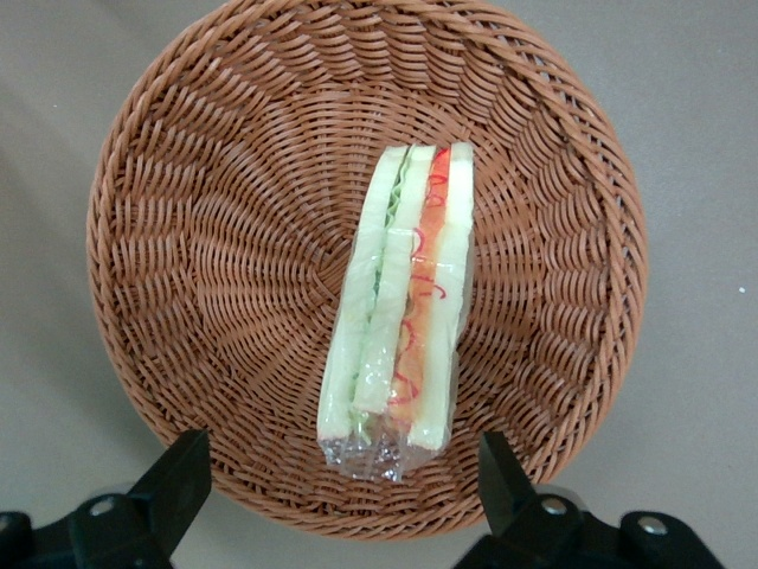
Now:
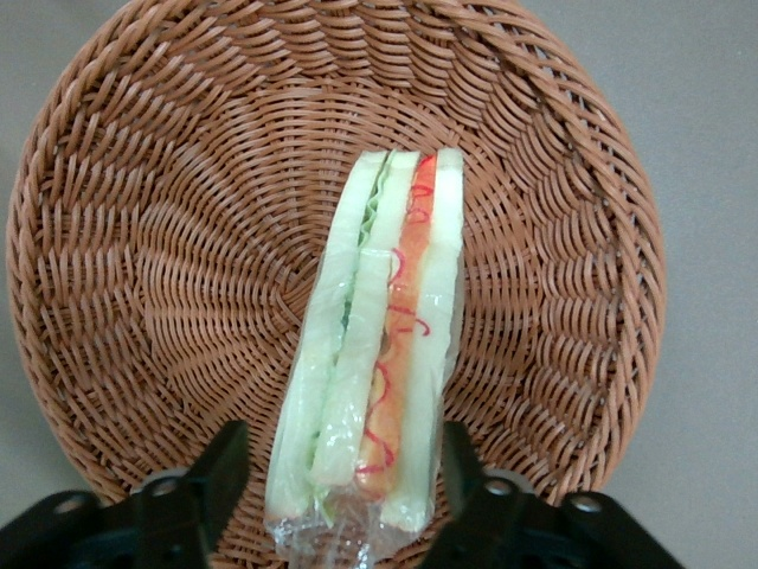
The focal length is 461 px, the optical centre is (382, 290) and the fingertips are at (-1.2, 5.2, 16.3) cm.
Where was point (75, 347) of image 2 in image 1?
[141, 320]
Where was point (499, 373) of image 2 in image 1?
[507, 339]
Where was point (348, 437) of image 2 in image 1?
[382, 374]
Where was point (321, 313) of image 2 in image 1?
[357, 281]
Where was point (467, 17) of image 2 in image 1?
[474, 31]
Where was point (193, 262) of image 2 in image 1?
[239, 246]
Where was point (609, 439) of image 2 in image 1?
[600, 390]
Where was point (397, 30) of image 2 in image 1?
[415, 42]
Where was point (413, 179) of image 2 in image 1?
[431, 170]
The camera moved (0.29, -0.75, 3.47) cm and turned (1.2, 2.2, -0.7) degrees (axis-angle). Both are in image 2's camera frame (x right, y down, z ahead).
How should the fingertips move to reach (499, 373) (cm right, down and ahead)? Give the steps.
Same point in image 1: (507, 339)
Lens distortion: small
With the camera's turn undone = (507, 339) rotated by (-1.2, -2.2, 0.7) degrees = (488, 350)
Shift in y = 350 - 373 = -23 px
Pixels from centre = 350 - 290 = 60 px
Depth = (focal length × move down - pixels from centre × move ahead) / shift = (461 × (-0.75) - 60 × 3.47) / (-23) = (-345.75 - 208.2) / (-23) = -553.95 / (-23) = 24.1 cm
Right of the camera = (x - centre x) × depth / focal length = (499 - 382) × 24.1 / 461 = 6.1 cm
Down from the camera = (y - centre y) × depth / focal length = (373 - 290) × 24.1 / 461 = 4.3 cm
Offset = (right, down, depth) - fingertips = (6.1, 4.3, 24.1) - (-1.2, 5.2, 16.3) = (7.3, -0.9, 7.8) cm
Would the fingertips close on that exact spot? no
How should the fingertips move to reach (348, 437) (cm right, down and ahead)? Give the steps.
Same point in image 1: (382, 374)
Lens distortion: small
With the camera's turn undone = (382, 374) rotated by (-1.2, -2.2, 0.7) degrees = (363, 384)
Shift in y = 384 - 437 = -53 px
Pixels from centre = 384 - 290 = 94 px
Depth = (focal length × move down - pixels from centre × move ahead) / shift = (461 × (-0.75) - 94 × 3.47) / (-53) = (-345.75 - 326.18) / (-53) = -671.93 / (-53) = 12.7 cm
Right of the camera = (x - centre x) × depth / focal length = (348 - 382) × 12.7 / 461 = -0.9 cm
Down from the camera = (y - centre y) × depth / focal length = (437 - 290) × 12.7 / 461 = 4.0 cm
Offset = (right, down, depth) - fingertips = (-0.9, 4.0, 12.7) - (-1.2, 5.2, 16.3) = (0.3, -1.2, -3.6) cm
Would the fingertips close on that exact spot? maybe
